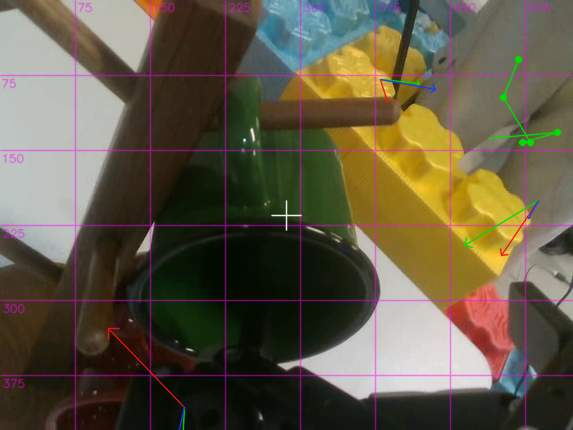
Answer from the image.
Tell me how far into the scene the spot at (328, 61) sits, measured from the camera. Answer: Roughly 33.2 inches.
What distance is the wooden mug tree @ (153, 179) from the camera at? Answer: Roughly 7.0 inches.
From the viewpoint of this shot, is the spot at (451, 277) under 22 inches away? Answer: No.
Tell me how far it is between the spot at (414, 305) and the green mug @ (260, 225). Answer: Roughly 16.6 inches.
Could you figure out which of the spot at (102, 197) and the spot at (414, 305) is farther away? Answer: The spot at (414, 305).
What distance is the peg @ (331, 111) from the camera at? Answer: Roughly 6.6 inches.
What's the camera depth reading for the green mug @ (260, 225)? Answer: Roughly 6.5 inches.
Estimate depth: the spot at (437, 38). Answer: Roughly 42.8 inches.
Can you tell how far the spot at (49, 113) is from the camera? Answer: Roughly 18.2 inches.
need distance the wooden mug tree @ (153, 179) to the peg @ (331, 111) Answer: Roughly 2.4 inches.
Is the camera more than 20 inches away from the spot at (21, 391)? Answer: No.
